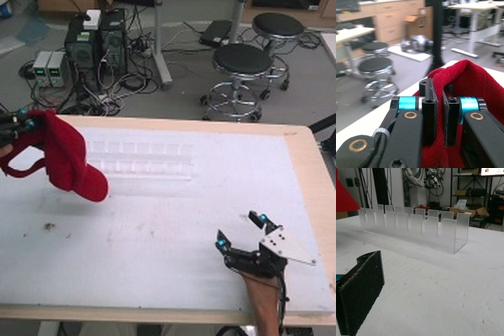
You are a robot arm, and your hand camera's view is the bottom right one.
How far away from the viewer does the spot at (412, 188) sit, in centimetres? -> 299.2 centimetres.
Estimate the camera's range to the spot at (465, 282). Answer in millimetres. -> Its depth is about 211 millimetres.
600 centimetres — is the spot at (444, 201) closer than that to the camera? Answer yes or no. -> Yes.
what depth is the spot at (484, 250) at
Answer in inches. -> About 11.7 inches.
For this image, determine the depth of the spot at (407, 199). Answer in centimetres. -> 311.2 centimetres, roughly.
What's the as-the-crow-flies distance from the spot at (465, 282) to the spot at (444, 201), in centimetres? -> ~343.1 centimetres
